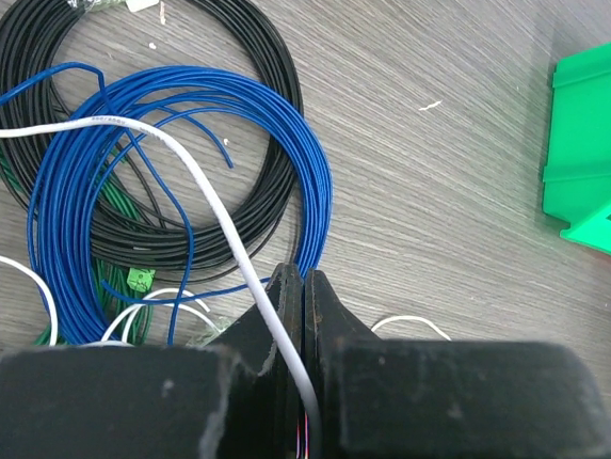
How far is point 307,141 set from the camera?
0.727ft

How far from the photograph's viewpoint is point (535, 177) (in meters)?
0.363

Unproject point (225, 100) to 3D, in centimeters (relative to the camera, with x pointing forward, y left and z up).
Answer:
(19.9, 3.8, 6.1)

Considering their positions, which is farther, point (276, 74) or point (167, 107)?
point (276, 74)

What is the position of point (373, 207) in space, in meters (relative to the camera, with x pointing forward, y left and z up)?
(0.267, -0.043, 0.014)

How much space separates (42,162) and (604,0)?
1.801ft

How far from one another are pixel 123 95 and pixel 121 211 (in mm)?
49

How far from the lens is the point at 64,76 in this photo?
0.178 m

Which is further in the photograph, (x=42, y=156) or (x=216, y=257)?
(x=216, y=257)

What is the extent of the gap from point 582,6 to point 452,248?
0.314 metres

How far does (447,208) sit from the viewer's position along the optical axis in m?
0.303

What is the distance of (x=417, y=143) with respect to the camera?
0.288m

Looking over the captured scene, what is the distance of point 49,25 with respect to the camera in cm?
16.6

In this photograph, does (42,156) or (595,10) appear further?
(595,10)

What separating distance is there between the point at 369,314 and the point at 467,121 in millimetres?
168

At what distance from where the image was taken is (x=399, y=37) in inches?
11.06

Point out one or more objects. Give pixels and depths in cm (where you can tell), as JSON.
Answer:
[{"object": "white cable", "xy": [121, 121]}, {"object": "table", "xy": [448, 183], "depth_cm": 30.3}, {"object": "blue coil", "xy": [318, 193], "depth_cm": 22.8}]

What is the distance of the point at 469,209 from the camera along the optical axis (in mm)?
316
